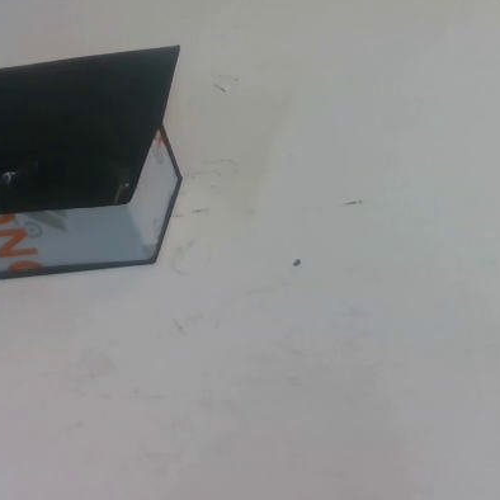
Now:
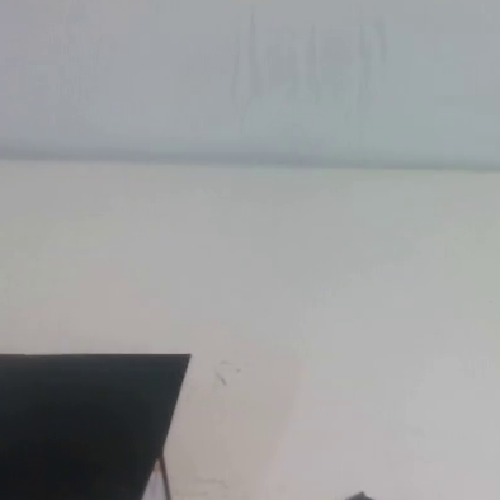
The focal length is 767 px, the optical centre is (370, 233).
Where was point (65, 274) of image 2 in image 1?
[55, 31]
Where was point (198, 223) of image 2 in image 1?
out of view
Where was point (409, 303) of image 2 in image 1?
[406, 6]
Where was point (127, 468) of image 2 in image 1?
[128, 135]
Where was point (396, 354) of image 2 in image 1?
[395, 46]
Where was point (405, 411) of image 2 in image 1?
[408, 87]
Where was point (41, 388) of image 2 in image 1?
[34, 87]
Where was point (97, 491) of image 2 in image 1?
[101, 156]
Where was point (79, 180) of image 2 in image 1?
out of view
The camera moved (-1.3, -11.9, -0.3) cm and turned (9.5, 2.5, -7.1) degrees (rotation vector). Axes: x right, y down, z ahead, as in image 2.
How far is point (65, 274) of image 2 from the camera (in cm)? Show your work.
Same point in image 1: (55, 31)
Lens distortion: small
With the camera's turn undone = (55, 31) rotated by (-9.5, -2.5, 7.1) degrees = (46, 121)
Parallax in y = 121 - 274 = -153 px
Pixels from centre = 121 - 233 = -112 px
Depth = (focal length × move down - pixels from centre × move ahead) / parallax = (767 × (-11.9) - (-112) × (-0.3)) / (-153) = (-9127.3 - 33.6) / (-153) = -9160.9 / (-153) = 59.9 cm
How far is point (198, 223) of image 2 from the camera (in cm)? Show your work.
Same point in image 1: out of view, so can't triangulate
Estimated depth ≈ 67.4 cm
